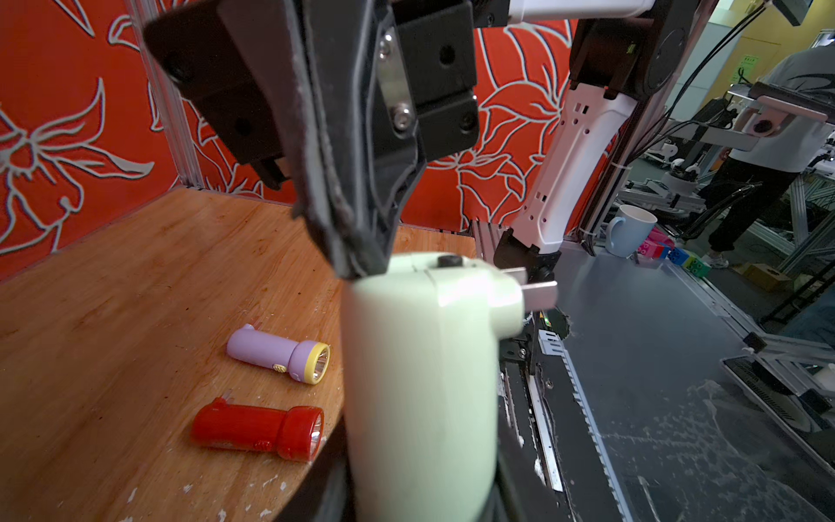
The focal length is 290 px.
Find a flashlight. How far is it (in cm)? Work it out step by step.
Position in the image: (300, 359)
Endpoints: (228, 341), (327, 366)
Apparent size = √((327 − 228)² + (366 − 341)²) = 102 px
Actual size ≈ 12.7 cm
Depth = focal length × actual size ÷ apparent size = 290 × 12.7 ÷ 102 = 36.1 cm
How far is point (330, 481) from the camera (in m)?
0.07
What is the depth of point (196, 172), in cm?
75.0
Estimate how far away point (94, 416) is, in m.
0.31
